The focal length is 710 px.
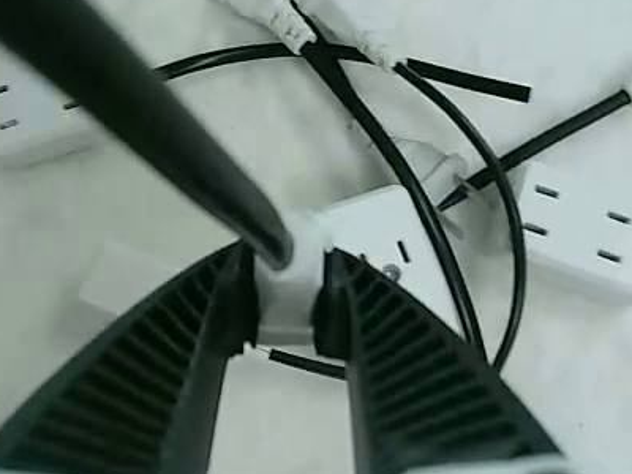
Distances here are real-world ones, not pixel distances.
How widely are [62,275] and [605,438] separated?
174 millimetres

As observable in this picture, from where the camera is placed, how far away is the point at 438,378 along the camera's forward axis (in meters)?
0.099

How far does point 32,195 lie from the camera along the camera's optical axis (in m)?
0.239

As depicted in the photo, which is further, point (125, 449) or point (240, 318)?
point (240, 318)

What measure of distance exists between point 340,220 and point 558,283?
0.235 ft

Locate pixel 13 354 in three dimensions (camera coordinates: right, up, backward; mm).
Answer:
(-95, -37, -229)

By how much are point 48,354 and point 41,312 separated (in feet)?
0.045

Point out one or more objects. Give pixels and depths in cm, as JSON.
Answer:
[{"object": "white plug", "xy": [299, 259], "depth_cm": 12.6}]

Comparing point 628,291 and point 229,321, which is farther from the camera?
point 628,291

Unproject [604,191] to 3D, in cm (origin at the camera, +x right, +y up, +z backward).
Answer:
(9.0, 1.4, -22.3)

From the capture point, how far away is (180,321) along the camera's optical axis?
0.368 ft

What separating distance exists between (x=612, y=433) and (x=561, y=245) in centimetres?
5.6

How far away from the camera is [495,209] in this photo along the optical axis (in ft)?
0.740

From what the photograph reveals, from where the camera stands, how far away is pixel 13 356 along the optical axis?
22.9 cm

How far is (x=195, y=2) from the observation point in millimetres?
249

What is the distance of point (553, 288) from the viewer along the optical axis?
0.222 metres

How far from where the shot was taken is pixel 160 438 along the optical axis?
0.089m

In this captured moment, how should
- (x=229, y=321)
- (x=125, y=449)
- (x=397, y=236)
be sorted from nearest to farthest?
(x=125, y=449) < (x=229, y=321) < (x=397, y=236)
